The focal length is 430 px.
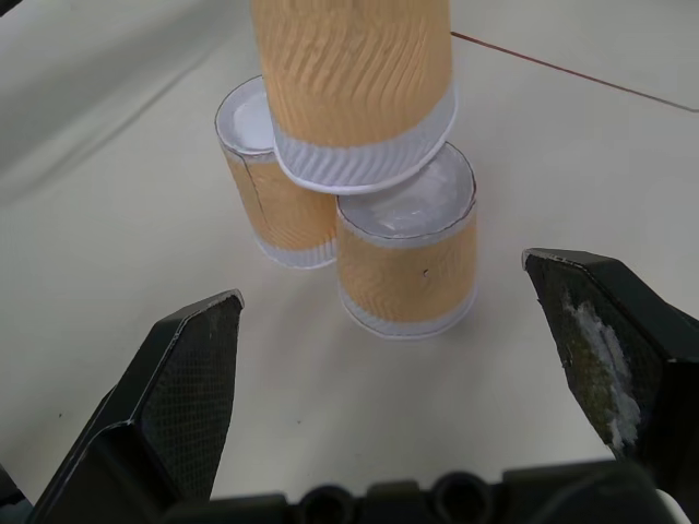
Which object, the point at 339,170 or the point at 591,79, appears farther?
the point at 591,79

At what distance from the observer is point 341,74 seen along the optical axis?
0.12m

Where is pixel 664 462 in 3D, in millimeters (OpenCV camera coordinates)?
(46, 29, 62)

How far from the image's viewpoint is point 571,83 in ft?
1.06

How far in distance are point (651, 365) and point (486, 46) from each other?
1.147ft

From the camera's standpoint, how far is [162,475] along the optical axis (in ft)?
0.21

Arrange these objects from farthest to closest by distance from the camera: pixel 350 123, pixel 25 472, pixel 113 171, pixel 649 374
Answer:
1. pixel 113 171
2. pixel 25 472
3. pixel 350 123
4. pixel 649 374

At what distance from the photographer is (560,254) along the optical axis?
0.09m

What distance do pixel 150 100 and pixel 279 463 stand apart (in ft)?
0.91

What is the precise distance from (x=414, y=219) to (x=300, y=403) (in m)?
0.11

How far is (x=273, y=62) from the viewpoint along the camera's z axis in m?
0.12

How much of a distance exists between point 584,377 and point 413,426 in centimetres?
14.0

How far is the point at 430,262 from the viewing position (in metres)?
0.17

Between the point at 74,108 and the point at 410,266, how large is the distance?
0.30m

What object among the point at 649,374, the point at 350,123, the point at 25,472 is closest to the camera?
the point at 649,374

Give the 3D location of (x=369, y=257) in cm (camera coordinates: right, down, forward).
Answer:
(1.0, -0.2, 17.1)

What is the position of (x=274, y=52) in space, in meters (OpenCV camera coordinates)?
(-0.020, -0.059, 0.121)

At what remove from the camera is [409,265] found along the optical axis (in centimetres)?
16.9

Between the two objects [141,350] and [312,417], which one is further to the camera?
[312,417]

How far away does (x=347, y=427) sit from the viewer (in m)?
0.20

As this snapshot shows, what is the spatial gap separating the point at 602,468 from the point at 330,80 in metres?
0.11

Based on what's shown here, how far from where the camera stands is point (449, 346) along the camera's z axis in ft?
0.73
